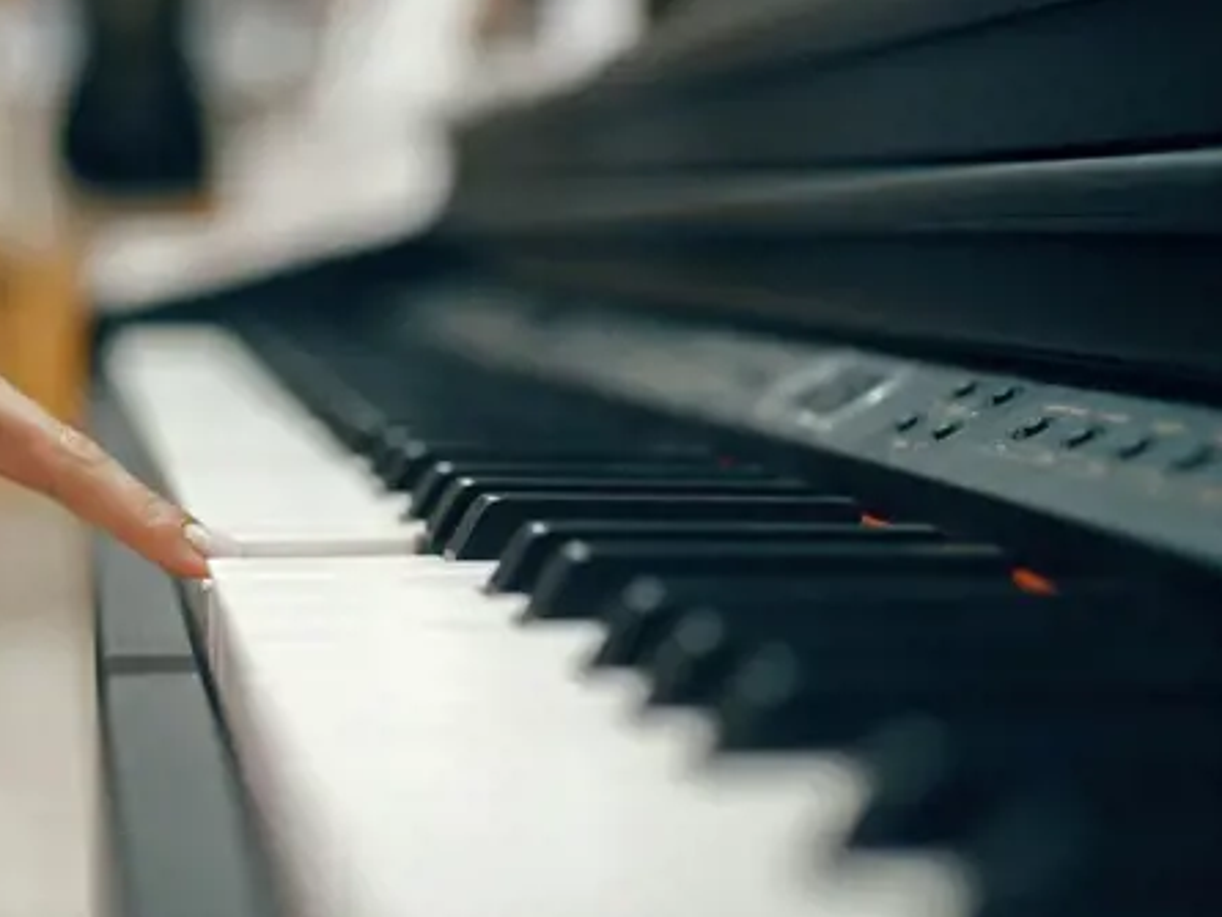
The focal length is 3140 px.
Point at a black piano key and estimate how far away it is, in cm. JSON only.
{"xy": [759, 561], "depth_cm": 57.4}
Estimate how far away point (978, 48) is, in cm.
66.5
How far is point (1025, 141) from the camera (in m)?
0.648
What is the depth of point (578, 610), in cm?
58.8
